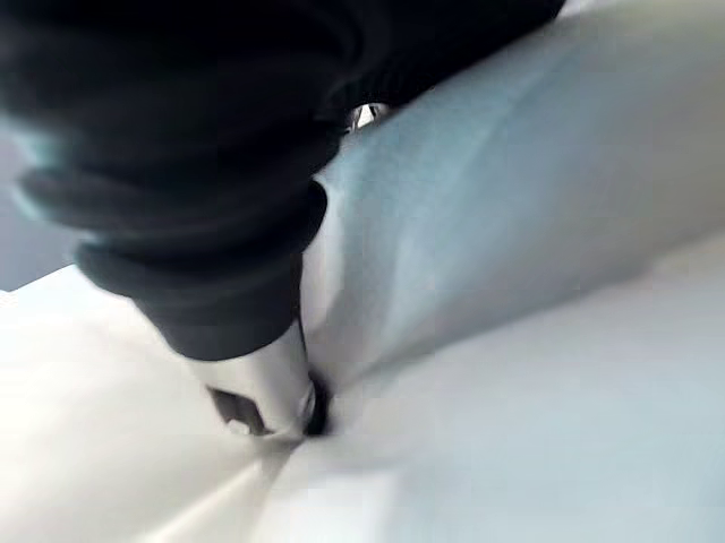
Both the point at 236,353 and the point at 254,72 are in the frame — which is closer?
the point at 254,72

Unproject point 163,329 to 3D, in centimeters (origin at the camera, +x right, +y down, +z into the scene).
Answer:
(-5.4, 1.2, 10.6)

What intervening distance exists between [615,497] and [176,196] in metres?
0.108

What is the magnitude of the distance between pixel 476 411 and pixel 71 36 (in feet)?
0.394

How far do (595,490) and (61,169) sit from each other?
123mm

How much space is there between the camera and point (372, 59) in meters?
0.102

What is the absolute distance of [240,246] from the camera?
83 millimetres

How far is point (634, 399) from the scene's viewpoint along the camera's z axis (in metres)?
0.087

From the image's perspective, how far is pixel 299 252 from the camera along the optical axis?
94 mm

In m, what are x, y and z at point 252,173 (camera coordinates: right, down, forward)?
(-0.018, -0.023, 0.070)

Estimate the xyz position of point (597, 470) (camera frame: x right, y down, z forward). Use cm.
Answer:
(5.4, 3.9, 7.7)

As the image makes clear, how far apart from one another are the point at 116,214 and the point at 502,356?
0.108 meters

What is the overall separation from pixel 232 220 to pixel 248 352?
4.9 cm

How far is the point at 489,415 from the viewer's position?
0.367 ft

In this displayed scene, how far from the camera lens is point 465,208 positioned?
11.3 centimetres

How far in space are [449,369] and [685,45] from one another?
0.429ft

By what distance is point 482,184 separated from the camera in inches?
4.73

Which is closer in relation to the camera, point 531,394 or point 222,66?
point 222,66

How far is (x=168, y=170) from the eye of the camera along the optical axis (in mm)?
66

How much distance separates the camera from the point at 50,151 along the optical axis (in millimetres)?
62

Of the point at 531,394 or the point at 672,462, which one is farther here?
the point at 531,394
